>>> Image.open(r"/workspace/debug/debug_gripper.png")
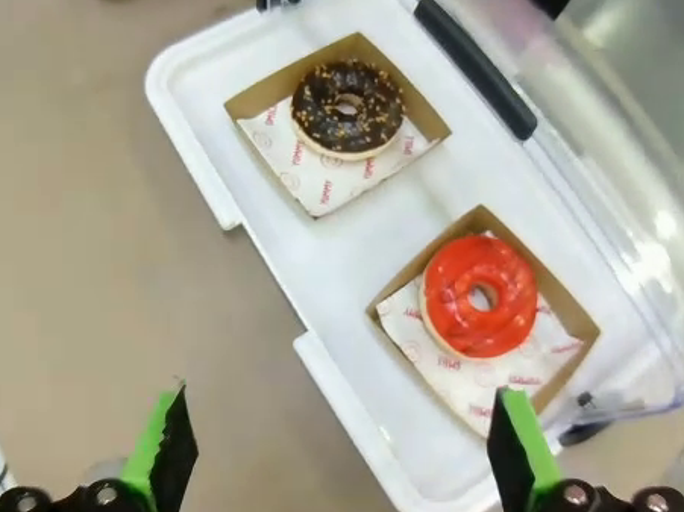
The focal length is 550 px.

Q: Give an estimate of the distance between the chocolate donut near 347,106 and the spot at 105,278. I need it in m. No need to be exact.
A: ~0.24 m.
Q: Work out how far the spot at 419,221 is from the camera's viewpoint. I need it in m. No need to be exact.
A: ~0.44 m.
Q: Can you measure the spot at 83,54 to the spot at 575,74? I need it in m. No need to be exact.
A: ~0.44 m.
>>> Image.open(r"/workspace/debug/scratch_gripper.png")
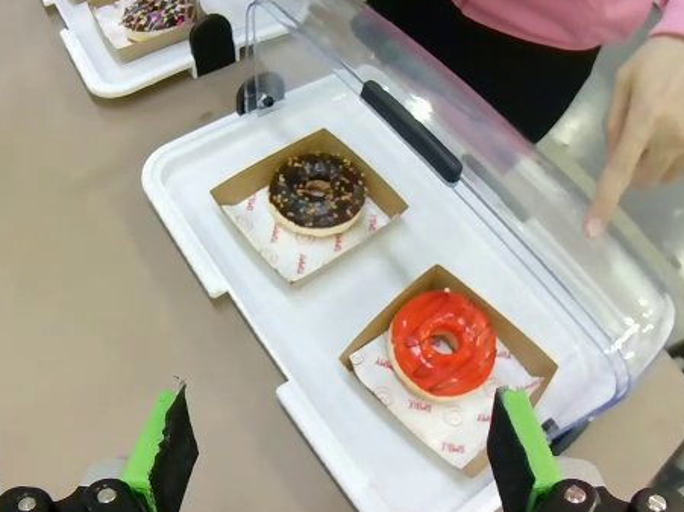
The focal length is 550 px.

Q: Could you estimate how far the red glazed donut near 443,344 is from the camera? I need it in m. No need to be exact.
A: ~0.46 m.
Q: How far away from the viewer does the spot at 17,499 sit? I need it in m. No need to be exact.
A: ~0.09 m.
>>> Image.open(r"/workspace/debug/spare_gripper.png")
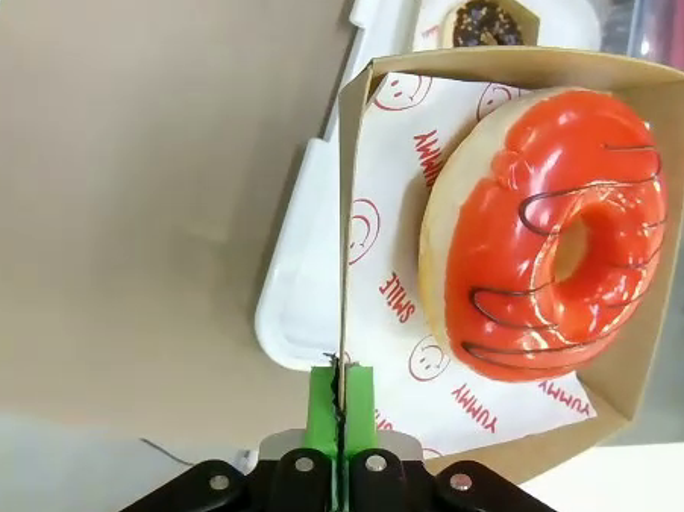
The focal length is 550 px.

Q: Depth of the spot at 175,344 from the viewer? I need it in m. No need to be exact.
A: ~0.41 m.
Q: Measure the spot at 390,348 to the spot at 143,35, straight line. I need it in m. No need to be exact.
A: ~0.30 m.
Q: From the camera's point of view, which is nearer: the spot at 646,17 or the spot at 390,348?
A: The spot at 390,348.
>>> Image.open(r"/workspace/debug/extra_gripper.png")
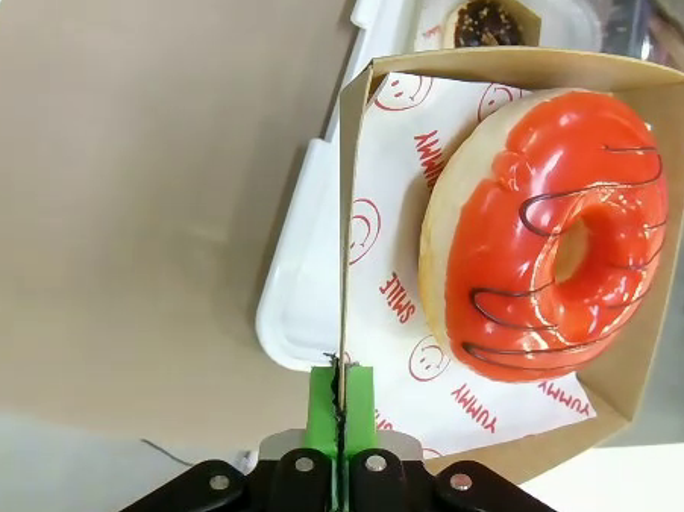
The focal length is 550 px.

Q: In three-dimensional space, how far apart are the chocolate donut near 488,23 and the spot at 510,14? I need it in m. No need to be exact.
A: ~0.03 m.
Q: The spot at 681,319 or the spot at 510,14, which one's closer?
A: The spot at 510,14.
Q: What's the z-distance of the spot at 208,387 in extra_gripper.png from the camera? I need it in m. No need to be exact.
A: ~0.43 m.
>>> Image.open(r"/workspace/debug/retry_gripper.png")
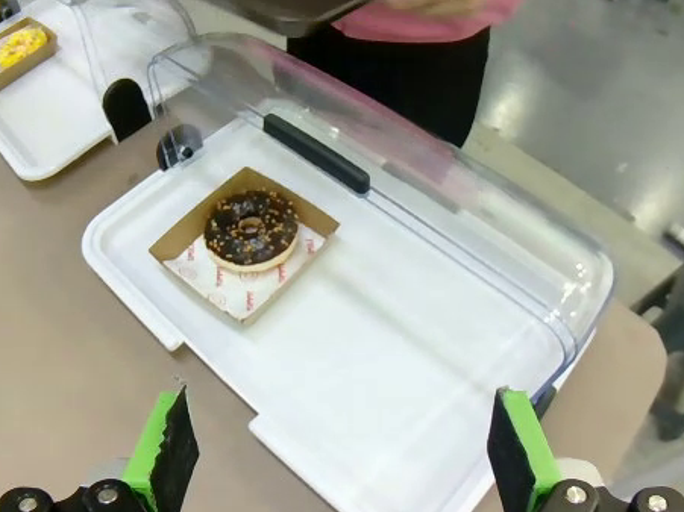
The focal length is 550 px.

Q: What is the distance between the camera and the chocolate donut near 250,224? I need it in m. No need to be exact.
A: ~0.53 m.
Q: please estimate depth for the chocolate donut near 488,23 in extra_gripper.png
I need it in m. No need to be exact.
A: ~0.47 m.
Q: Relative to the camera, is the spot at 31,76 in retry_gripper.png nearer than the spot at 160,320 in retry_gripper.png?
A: No.
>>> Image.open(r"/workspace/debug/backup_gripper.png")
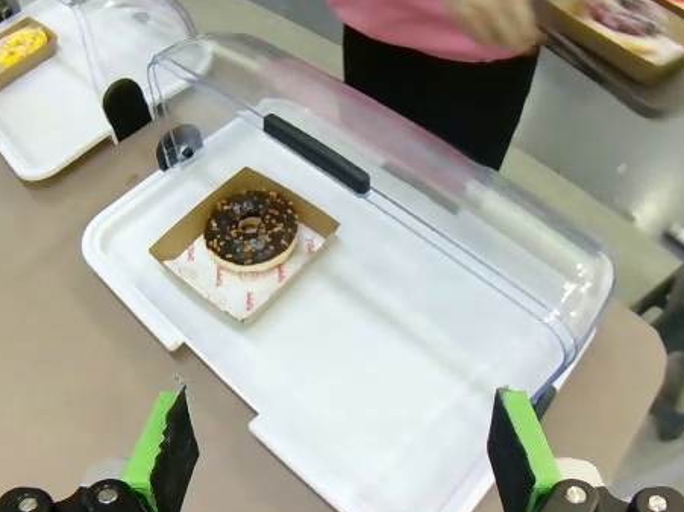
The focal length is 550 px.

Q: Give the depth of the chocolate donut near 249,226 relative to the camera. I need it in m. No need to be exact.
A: ~0.53 m.
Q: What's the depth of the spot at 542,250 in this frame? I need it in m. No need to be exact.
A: ~0.34 m.
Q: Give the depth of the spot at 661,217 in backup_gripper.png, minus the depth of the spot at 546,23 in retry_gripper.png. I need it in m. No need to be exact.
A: -0.66 m.
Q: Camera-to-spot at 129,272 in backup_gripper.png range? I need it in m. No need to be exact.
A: ~0.52 m.
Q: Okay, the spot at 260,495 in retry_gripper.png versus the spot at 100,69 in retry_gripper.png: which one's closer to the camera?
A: The spot at 260,495 in retry_gripper.png.
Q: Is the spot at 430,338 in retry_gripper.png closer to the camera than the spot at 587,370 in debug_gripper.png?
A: No.
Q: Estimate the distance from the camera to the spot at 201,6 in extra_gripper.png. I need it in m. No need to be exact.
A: ~0.37 m.
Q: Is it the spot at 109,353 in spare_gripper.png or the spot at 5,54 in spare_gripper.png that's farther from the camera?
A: The spot at 109,353 in spare_gripper.png.
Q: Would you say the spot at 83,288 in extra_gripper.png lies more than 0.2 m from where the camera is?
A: Yes.
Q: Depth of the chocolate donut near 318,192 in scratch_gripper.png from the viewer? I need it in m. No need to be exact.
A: ~0.52 m.
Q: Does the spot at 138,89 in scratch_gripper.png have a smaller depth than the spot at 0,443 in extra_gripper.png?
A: Yes.
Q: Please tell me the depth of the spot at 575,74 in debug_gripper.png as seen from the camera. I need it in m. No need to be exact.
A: ~0.29 m.
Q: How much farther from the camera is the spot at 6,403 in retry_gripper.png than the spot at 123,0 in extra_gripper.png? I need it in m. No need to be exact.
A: 0.11 m.
